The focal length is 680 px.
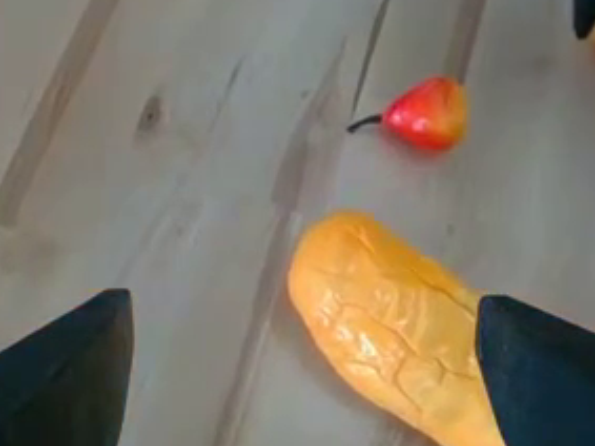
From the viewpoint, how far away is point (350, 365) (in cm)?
23.7

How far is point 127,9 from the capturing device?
0.997ft

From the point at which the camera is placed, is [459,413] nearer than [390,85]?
Yes

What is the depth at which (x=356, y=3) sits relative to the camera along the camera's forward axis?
1.047 ft

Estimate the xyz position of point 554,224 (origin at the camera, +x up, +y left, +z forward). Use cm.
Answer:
(0.0, -10.9, 30.0)

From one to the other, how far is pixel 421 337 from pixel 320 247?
0.153 ft

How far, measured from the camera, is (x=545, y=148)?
31.0 centimetres

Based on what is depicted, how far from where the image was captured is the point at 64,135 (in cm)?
28.4

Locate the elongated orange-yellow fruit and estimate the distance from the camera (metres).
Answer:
(411, 352), 0.228 metres

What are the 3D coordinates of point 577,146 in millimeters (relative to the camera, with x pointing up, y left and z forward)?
(35, -124, 312)

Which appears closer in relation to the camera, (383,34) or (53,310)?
(53,310)

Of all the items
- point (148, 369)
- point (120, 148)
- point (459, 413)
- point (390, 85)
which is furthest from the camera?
point (390, 85)

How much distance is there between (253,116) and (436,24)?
9.9cm

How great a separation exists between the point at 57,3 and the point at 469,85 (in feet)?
0.629

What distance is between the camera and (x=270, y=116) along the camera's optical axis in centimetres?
29.8

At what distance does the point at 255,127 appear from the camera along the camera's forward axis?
0.971ft

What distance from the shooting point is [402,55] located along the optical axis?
314mm

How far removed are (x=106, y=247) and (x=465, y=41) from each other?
0.617 feet
